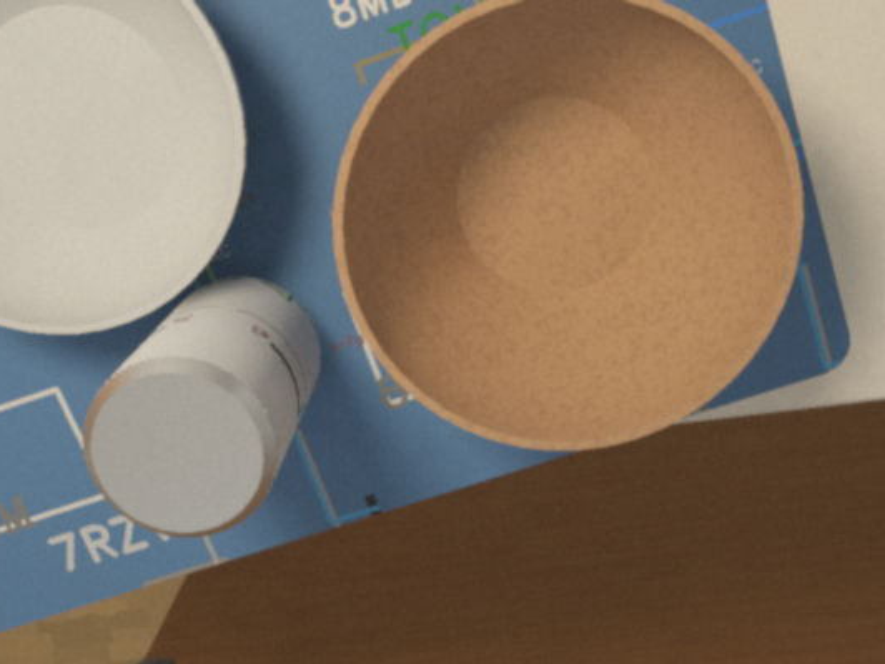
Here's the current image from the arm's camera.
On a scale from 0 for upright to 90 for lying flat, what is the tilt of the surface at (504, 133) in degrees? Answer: 90
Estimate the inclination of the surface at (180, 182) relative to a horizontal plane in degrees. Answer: 34
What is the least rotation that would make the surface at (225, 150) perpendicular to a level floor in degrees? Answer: 37
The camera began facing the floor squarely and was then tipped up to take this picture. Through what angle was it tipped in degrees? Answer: 16
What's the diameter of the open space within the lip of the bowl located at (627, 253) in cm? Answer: 16
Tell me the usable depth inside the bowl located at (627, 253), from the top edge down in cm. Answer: 7
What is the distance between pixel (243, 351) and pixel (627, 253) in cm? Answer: 17
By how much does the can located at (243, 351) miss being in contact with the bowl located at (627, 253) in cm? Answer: 3
